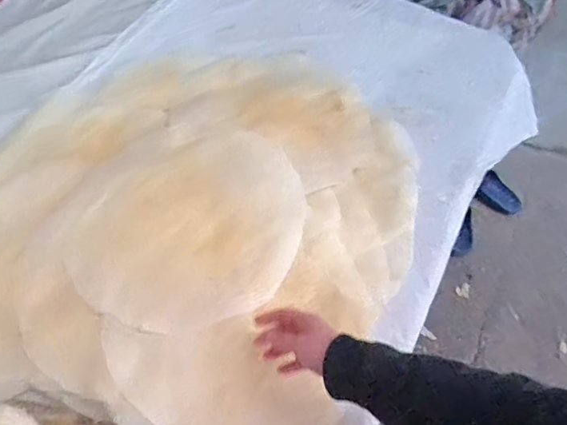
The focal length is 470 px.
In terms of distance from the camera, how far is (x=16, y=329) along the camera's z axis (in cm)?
60.5

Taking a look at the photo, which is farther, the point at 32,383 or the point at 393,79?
the point at 393,79

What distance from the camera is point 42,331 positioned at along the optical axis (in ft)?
1.987

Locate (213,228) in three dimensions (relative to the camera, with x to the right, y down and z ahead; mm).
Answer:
(-103, 23, 690)

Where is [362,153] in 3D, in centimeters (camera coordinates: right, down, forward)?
(13.5, -10.1, 81.9)

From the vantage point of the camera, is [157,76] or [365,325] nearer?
[365,325]

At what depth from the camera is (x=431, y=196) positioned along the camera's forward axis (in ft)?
2.596

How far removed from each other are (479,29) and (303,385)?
90.4 centimetres

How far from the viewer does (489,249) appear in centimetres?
155.7

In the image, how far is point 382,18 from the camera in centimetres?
103.8

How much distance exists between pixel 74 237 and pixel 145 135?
8.72 inches

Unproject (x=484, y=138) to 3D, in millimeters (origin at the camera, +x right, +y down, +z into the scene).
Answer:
(383, -142, 927)

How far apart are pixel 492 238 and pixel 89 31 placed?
1.335 metres

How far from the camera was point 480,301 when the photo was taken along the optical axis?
4.875 feet

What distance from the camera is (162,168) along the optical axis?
0.742 meters

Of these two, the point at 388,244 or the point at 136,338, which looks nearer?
the point at 136,338

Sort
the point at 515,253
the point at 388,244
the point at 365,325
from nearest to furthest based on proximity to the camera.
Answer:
the point at 365,325, the point at 388,244, the point at 515,253

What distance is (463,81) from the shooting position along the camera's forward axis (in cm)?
93.1

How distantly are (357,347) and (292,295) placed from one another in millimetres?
186

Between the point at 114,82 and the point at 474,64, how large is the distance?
69.3cm

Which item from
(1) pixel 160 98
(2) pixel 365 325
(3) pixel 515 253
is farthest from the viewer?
(3) pixel 515 253

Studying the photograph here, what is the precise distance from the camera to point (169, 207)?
696 millimetres

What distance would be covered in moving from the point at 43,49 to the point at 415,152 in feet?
2.369
